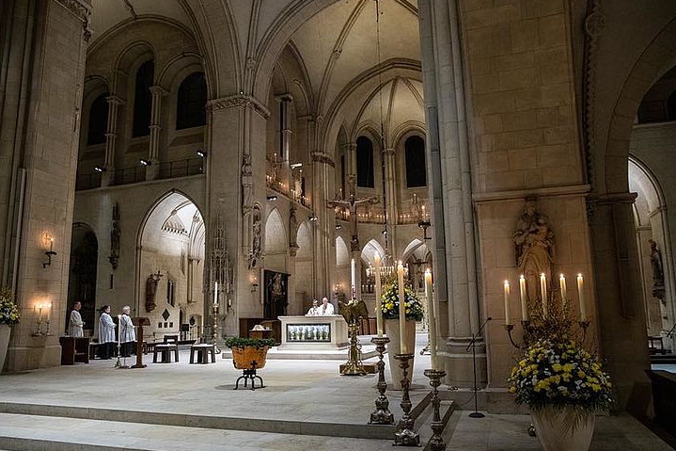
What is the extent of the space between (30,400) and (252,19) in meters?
14.9

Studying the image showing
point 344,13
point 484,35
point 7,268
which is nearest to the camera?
point 484,35

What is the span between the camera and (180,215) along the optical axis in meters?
21.5

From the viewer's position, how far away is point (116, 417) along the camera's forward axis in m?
5.39

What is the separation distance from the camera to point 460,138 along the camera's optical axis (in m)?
7.06

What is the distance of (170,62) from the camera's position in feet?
65.0

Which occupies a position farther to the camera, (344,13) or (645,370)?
(344,13)

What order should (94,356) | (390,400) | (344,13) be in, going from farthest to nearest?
1. (344,13)
2. (94,356)
3. (390,400)

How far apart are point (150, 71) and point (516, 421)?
20328 mm

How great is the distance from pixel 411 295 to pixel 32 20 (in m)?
10.2

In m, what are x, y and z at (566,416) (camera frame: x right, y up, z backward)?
(1.87, -1.56, -4.02)

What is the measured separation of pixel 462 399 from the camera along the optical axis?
6353mm

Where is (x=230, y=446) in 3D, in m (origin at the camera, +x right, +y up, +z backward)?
(-0.95, -1.95, -4.32)

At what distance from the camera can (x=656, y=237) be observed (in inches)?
584

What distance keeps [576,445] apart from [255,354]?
4.60 meters

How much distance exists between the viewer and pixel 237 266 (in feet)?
53.5

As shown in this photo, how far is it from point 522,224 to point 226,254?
11802 millimetres

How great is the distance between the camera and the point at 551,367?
4.20m

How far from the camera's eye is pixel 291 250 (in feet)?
69.2

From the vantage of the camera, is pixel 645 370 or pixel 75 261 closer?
pixel 645 370

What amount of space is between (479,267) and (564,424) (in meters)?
2.88

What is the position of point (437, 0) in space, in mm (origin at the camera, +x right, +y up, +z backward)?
(1525, 3442, -7569)

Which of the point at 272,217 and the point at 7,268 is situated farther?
the point at 272,217
